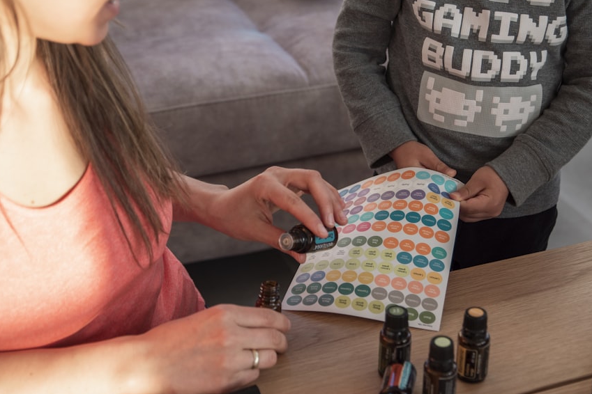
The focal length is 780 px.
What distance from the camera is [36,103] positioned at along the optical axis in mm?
792

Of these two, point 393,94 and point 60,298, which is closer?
point 60,298

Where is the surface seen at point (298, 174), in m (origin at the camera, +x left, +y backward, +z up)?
(0.00, -0.95, 0.03)

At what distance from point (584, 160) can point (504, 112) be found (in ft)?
5.04

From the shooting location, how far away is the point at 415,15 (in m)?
1.15

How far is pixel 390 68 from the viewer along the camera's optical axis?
1266mm

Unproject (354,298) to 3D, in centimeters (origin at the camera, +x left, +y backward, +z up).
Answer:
(-6, -86, -11)

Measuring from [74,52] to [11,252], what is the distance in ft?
0.71

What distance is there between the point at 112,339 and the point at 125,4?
167 cm

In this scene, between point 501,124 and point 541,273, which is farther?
point 501,124

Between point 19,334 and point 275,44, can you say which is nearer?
point 19,334

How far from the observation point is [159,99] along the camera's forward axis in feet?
5.97

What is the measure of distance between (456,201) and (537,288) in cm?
18

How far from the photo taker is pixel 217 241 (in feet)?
6.47

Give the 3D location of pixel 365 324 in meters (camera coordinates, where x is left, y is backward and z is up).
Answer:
(-0.07, -0.83, -0.14)

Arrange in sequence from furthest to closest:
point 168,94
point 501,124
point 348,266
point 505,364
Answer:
point 168,94 → point 501,124 → point 348,266 → point 505,364

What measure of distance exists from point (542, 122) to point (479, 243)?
0.25 meters

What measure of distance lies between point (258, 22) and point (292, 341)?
1565mm

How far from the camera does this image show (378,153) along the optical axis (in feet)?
3.97

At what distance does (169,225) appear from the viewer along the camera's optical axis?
2.93 feet

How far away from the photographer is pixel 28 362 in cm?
74

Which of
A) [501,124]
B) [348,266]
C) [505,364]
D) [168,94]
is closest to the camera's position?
[505,364]

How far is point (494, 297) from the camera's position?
0.86 meters
